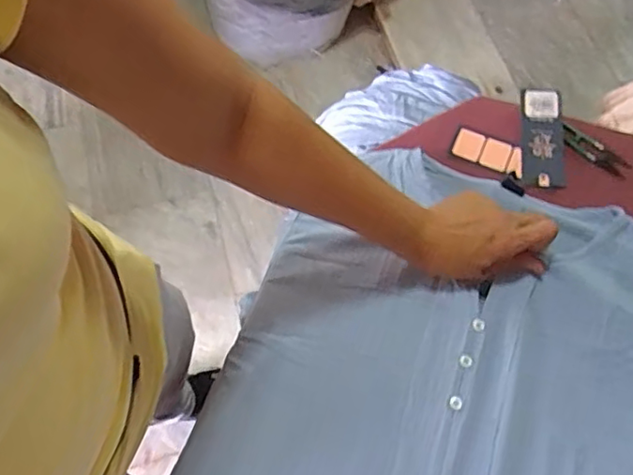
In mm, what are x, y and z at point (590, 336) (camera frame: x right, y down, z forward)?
(248, 88, 540)

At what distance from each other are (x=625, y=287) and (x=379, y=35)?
4.318 ft

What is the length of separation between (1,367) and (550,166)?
542mm

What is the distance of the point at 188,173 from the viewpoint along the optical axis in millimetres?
1546

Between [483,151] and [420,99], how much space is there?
15.06 inches

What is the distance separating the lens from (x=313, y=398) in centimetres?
55.0

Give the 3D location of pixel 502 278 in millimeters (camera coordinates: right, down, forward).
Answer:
(175, 37, 558)

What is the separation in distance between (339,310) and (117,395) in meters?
0.224

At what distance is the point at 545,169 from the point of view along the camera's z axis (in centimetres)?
62.0

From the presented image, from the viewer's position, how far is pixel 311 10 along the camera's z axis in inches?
61.09

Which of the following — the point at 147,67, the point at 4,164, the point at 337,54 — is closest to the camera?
the point at 4,164

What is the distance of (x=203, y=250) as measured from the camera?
4.879 feet

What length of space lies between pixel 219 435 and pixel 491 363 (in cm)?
24.9

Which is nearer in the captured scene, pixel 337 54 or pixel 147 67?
pixel 147 67

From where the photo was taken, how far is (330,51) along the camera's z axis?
1.655m

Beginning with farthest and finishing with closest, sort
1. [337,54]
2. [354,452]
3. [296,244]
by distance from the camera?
[337,54], [296,244], [354,452]

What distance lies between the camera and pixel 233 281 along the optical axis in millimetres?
1453

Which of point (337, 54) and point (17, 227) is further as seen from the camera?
point (337, 54)

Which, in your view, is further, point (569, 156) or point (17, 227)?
point (569, 156)

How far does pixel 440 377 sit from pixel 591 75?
1.396 m

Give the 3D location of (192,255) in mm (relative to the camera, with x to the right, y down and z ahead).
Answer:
(-303, 40, 1477)

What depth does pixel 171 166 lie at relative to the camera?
5.084ft

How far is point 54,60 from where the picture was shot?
299 mm
